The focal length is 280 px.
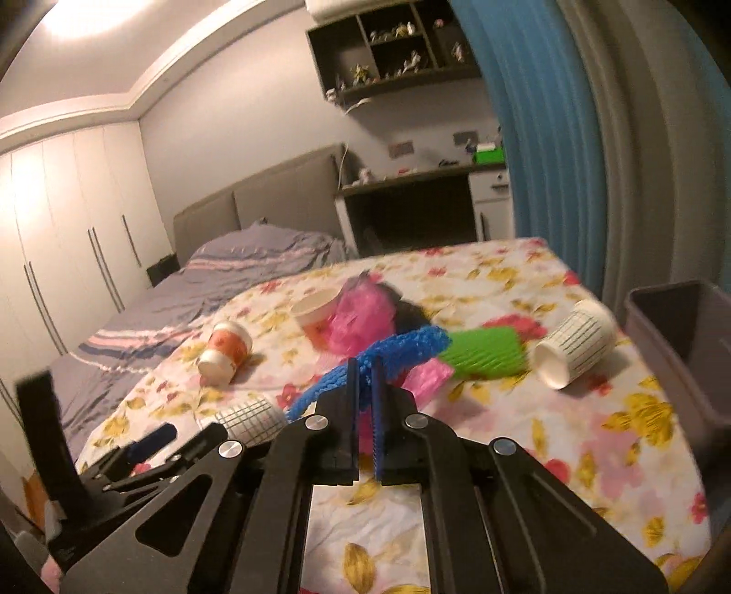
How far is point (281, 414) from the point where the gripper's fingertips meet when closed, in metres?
0.16

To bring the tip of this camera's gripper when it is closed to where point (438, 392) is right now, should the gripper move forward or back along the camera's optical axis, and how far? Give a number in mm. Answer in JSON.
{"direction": "forward", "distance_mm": 136}

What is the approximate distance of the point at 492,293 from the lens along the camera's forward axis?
1.343 feet

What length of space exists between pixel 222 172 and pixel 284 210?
87.8 cm

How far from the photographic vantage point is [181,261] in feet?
7.42

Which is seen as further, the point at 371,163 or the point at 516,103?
the point at 371,163

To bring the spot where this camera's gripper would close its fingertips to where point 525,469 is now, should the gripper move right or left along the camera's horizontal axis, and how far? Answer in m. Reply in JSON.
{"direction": "right", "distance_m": 0.041}

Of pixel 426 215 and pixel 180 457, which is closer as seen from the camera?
pixel 180 457

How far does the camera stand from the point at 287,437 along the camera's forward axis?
7.2cm

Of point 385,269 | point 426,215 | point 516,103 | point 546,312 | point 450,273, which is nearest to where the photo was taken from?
point 546,312

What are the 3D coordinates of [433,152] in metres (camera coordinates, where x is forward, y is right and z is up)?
(1.686, 0.471, 0.990)

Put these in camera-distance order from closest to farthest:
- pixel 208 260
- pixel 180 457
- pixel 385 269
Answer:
pixel 180 457 < pixel 385 269 < pixel 208 260

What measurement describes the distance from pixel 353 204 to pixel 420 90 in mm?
971

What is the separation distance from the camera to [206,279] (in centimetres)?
162.3

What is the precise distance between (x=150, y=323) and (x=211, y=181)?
156.1cm

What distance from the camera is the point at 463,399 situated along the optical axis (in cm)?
24.8

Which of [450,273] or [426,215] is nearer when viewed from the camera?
[450,273]

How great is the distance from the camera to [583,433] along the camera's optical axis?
16.2 cm

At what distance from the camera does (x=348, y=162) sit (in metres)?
1.77

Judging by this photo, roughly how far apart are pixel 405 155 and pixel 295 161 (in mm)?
779

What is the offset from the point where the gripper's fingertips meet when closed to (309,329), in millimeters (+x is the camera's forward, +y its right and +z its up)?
(198, -64, 1)

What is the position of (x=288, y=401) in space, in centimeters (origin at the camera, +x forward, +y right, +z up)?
(30.5, -8.7, -11.8)

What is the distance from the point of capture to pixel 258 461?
0.221 ft

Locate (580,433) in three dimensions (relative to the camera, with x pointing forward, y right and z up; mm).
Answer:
(164, 180, -112)

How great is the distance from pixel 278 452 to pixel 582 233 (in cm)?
73.5

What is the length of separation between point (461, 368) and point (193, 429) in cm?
32.7

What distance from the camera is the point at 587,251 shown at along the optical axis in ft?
1.62
